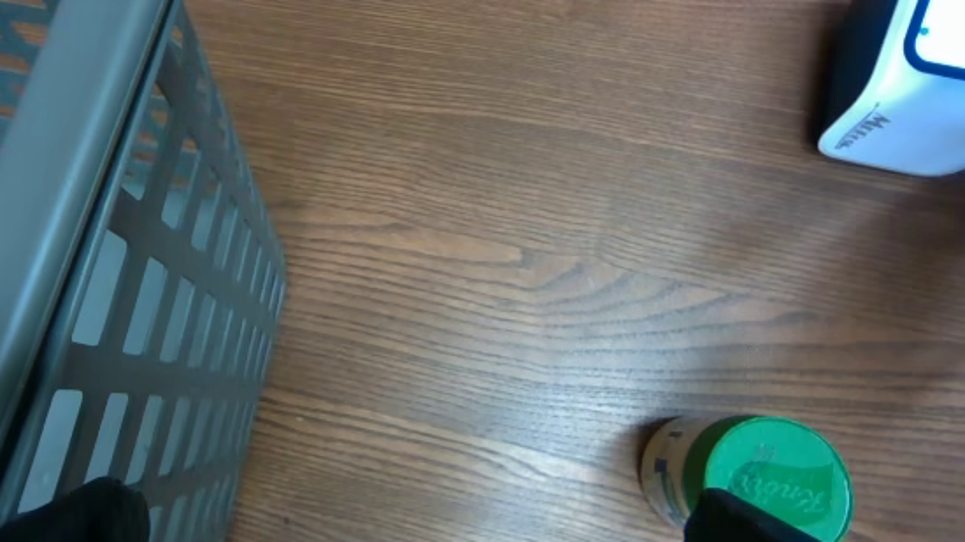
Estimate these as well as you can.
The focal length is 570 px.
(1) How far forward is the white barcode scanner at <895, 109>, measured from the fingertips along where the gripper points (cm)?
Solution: 27.0 centimeters.
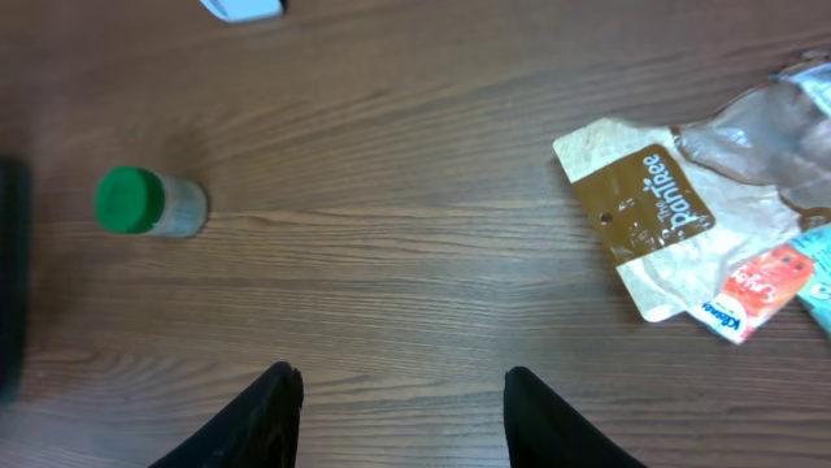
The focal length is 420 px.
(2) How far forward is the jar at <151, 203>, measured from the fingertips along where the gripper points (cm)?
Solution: 30.2 centimeters.
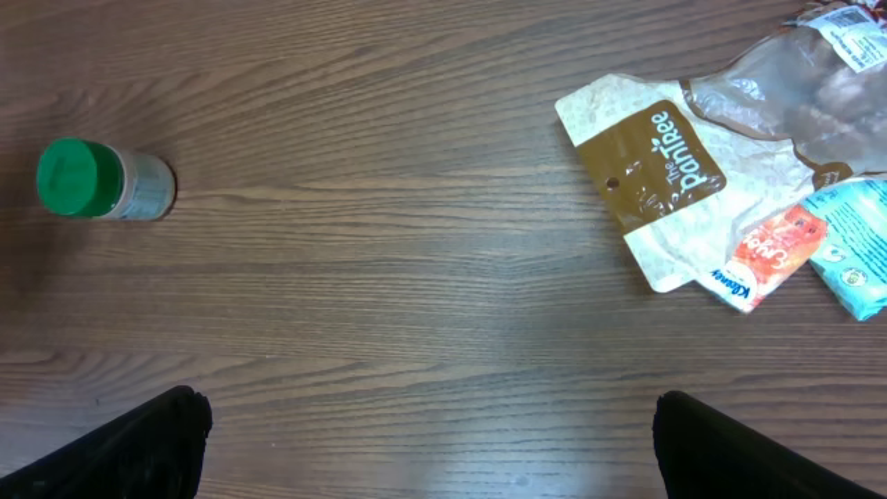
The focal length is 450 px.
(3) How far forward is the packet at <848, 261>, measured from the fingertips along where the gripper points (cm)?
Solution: 19.1 centimeters.
